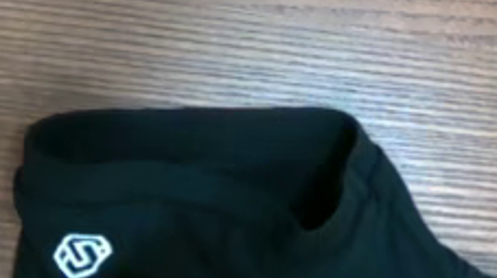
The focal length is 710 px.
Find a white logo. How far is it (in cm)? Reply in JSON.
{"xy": [82, 252], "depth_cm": 24.7}
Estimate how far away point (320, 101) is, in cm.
27.1
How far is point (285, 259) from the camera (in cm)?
25.5
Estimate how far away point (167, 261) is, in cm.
25.0
